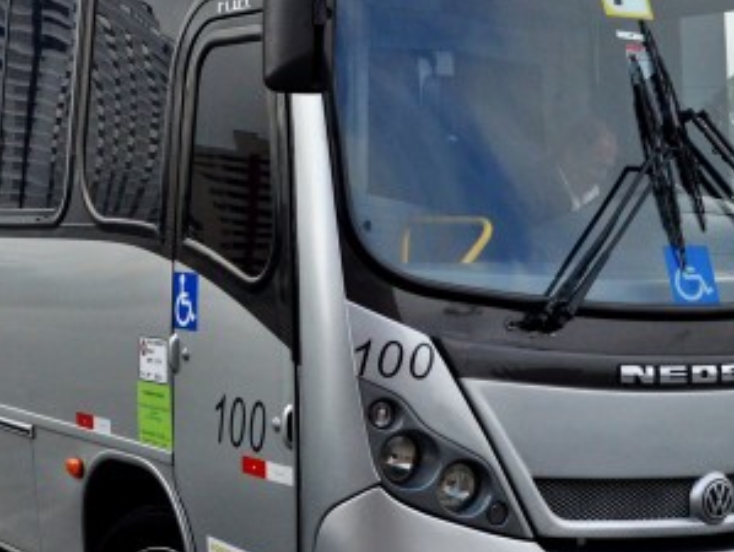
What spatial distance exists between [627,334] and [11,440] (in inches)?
126

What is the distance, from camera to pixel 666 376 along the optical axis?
4793 millimetres

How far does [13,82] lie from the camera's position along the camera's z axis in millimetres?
7105

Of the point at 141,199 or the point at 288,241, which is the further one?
the point at 141,199

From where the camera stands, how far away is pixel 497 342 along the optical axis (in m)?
4.63

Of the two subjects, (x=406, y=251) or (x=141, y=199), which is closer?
(x=406, y=251)

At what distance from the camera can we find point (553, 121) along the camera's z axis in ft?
16.4

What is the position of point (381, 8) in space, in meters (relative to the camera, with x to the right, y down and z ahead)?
(0.04, -0.82, 4.91)

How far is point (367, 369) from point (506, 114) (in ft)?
3.13

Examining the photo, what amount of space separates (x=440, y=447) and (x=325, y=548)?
45 centimetres

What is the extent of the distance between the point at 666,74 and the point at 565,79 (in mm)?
383

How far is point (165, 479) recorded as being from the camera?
5.56 metres

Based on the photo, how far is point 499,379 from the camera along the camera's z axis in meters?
4.61

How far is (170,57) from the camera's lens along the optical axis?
5.70 m

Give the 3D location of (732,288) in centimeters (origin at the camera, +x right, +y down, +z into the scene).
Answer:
(113, 4, 504)

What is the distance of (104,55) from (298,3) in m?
1.92

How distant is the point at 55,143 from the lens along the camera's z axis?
6.63 meters

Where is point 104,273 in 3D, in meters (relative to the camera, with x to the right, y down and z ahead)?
(-0.99, -0.01, 6.05)

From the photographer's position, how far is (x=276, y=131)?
490 centimetres

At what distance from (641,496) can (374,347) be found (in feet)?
3.05
